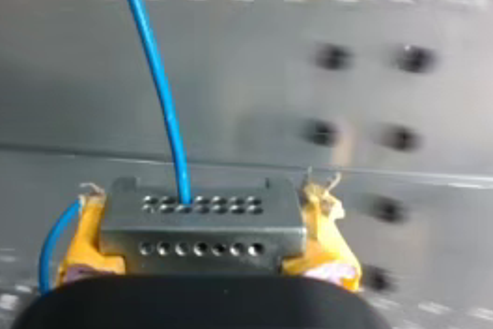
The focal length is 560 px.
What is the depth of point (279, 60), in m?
0.24
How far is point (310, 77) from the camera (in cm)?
24.3
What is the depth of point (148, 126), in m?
0.27
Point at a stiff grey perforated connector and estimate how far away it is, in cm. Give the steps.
Location: (230, 232)
Endpoints: (101, 225), (303, 225)
Apparent size = 303 - 101 = 202 px
Physical size ≈ 4.3 cm
Distance = focal length · physical size / apparent size = 560 · 4.3 / 202 = 11.9 cm
